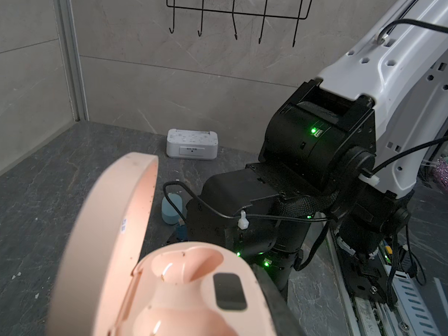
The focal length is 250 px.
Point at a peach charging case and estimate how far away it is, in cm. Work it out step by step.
Location: (146, 308)
Endpoints: (60, 265), (248, 265)
Span in the image = 248 - 60 = 188 px
Real span: about 5.5 cm
Distance = focal length * real span / span in the image = 250 * 5.5 / 188 = 7.3 cm
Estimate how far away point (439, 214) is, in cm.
56.3
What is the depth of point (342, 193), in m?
0.205
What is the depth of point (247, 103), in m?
0.735
